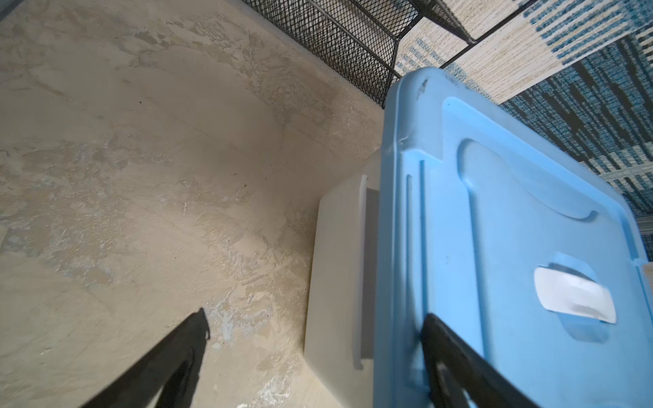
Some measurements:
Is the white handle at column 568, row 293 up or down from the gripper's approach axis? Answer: Shift down.
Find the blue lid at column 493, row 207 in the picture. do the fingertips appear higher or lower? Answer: In the picture, the fingertips appear lower than the blue lid at column 493, row 207.
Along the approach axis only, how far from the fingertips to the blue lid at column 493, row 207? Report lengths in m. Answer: Estimated 0.064 meters.
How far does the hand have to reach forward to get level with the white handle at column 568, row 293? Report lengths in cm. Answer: Roughly 5.2 centimeters.
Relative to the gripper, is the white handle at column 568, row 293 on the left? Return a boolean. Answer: False
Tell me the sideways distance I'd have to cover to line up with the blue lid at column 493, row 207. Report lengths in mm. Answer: Approximately 116 millimeters right.
